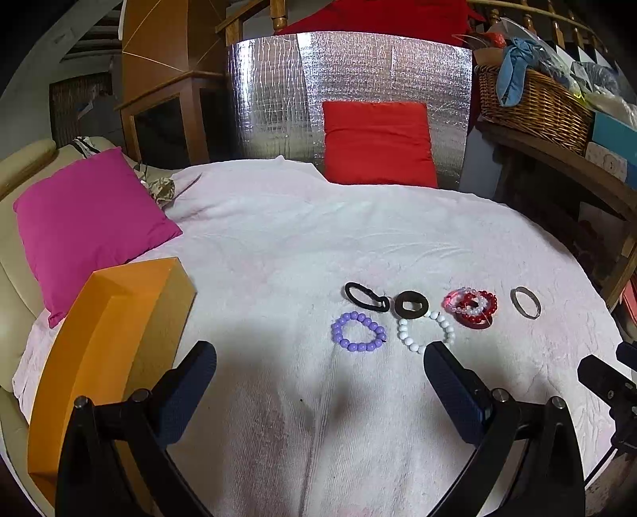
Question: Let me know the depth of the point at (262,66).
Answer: approx. 712 mm

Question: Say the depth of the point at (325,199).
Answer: approx. 576 mm

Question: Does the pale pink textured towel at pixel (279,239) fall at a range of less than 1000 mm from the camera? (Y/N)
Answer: Y

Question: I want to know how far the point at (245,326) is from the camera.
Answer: approx. 279 mm

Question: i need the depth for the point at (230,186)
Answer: approx. 589 mm

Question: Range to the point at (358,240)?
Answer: approx. 409 mm

